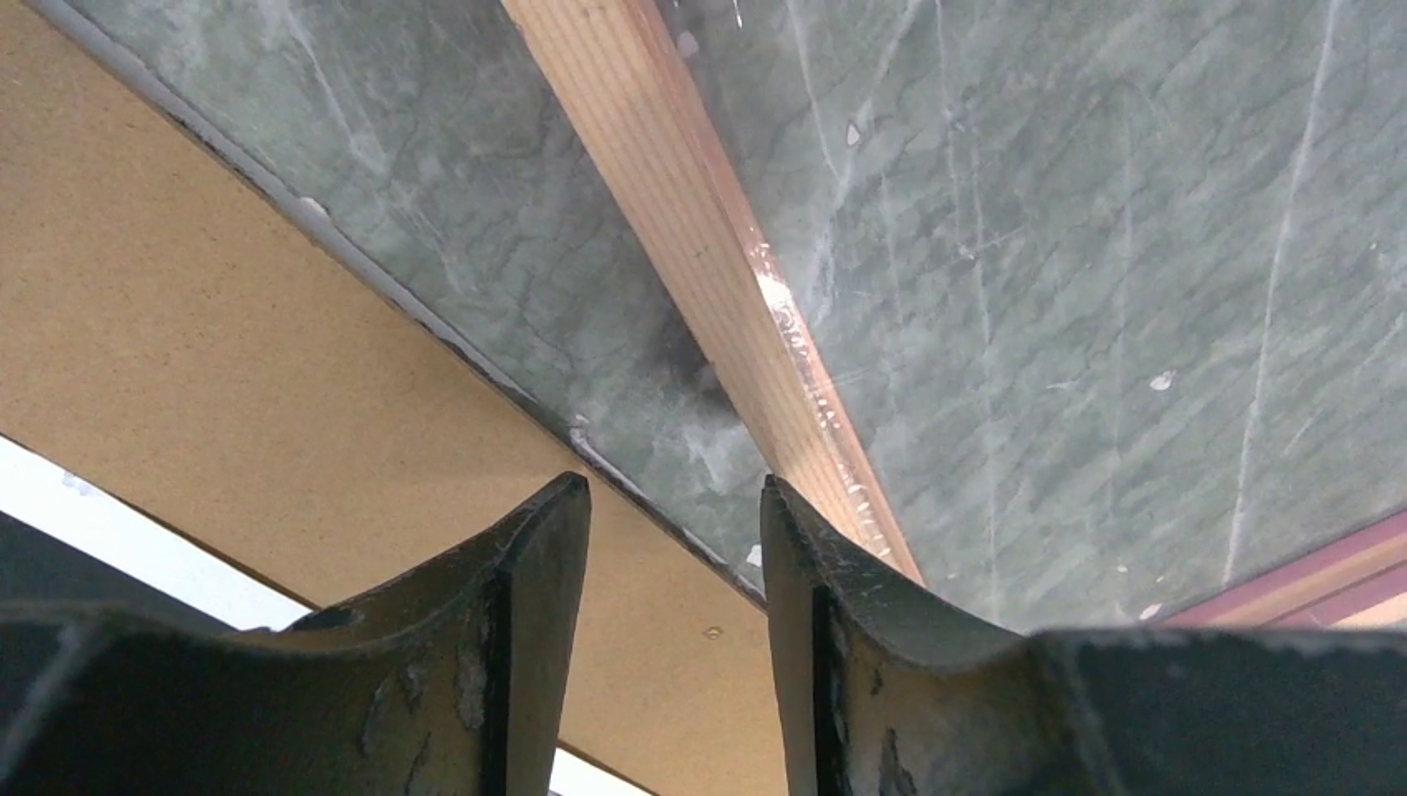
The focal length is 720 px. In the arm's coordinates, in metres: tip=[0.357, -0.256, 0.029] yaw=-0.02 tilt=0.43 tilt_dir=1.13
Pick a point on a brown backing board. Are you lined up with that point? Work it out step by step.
Brown backing board: pixel (221, 382)
Going straight down, the gripper lands at: (661, 443)
Offset right in the image ≈ -0.084 m
Offset up in the image ≈ 0.024 m
Image right, in the arm's axes = (cos(yaw), sin(yaw)) = (cos(-0.02), sin(-0.02)) = (1.000, -0.020)
Image up, in the arm's axes = (-sin(yaw), cos(yaw)) = (0.020, 1.000)
Move = offset right * image right + offset up * image up = -0.084 * (1.000, -0.020) + 0.024 * (0.020, 1.000) = (-0.084, 0.026) m
New position = tip + move = (0.357, -0.256) + (-0.084, 0.026) = (0.273, -0.230) m
Distance to move = sqrt((-0.084)^2 + 0.026^2) = 0.088 m
Lined up (within 0.02 m)? 0.088 >= 0.02, so no
